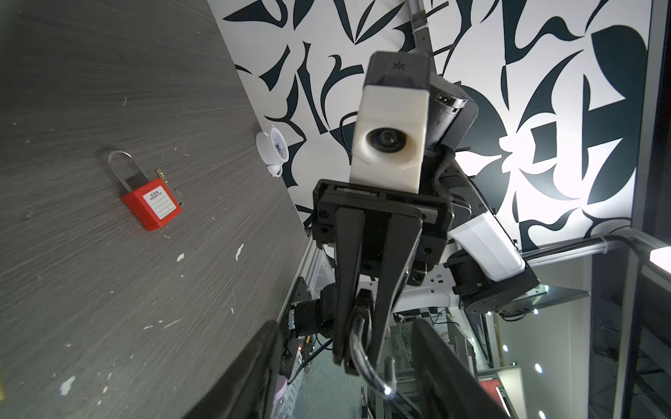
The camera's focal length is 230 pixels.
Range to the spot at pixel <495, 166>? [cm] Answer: 66 cm from the camera.
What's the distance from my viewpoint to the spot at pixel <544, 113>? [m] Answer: Around 0.60 m.
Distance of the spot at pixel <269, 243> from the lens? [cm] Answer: Depth: 51 cm.
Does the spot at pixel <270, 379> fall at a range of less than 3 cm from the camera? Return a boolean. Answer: false
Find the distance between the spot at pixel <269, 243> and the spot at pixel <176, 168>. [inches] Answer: Close to 9 in.
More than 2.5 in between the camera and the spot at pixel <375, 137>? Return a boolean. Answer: true
